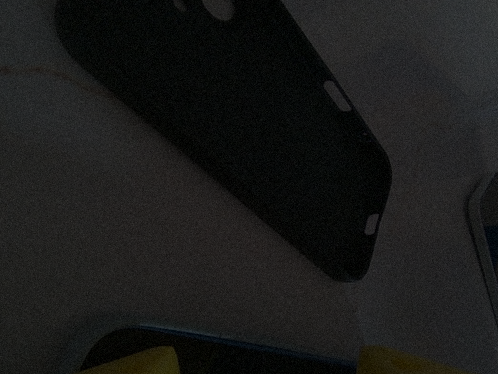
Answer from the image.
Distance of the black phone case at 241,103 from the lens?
about 13.5 centimeters
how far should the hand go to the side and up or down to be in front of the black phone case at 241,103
left by 0.9 centimeters, then up by 5.3 centimeters
